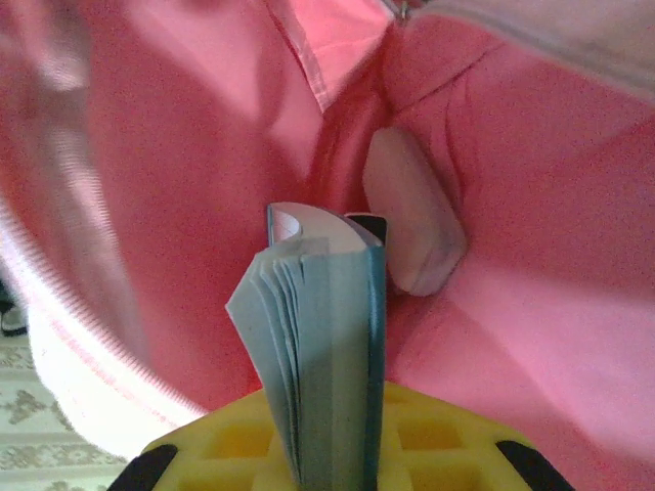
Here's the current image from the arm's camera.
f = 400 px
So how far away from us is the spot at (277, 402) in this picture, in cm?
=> 6.0
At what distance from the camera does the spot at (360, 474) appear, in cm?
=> 6.1
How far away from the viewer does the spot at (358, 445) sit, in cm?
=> 6.1
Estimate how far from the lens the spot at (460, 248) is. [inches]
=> 10.4
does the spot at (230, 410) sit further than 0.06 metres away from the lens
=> yes
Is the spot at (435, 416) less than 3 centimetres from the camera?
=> no
